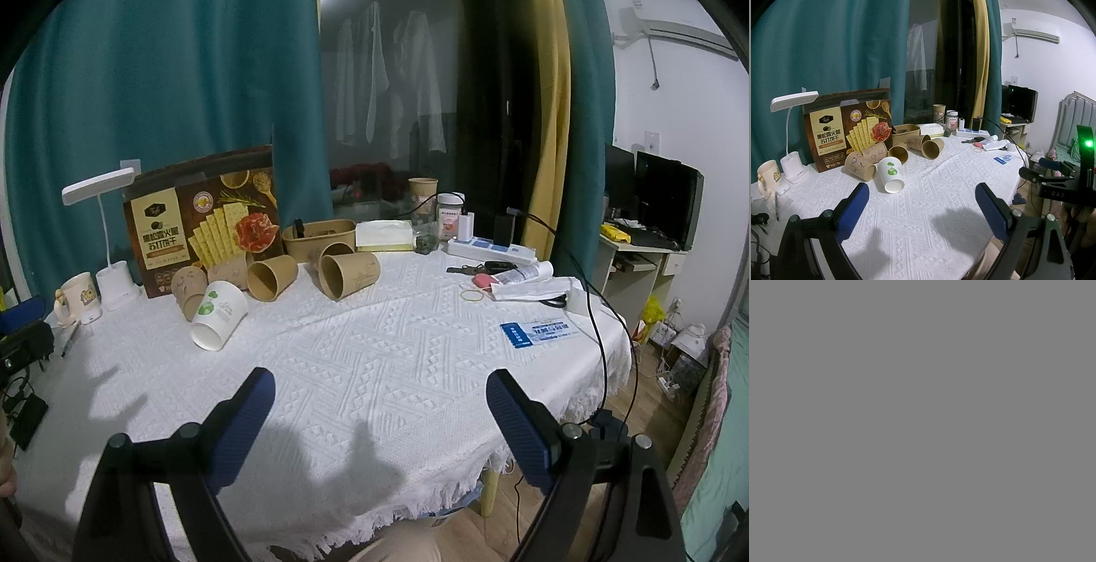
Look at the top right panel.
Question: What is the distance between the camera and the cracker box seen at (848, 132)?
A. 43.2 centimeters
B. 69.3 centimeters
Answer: A

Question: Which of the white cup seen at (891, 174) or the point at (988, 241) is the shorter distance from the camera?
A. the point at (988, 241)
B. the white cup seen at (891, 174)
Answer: A

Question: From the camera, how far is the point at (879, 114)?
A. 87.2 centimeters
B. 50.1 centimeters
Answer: B

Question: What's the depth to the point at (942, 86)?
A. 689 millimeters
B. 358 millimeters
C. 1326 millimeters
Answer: C

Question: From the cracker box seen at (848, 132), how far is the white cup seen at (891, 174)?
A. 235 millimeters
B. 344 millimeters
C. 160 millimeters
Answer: A

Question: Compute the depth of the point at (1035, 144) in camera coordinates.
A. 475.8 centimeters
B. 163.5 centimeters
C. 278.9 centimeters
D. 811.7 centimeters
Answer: B

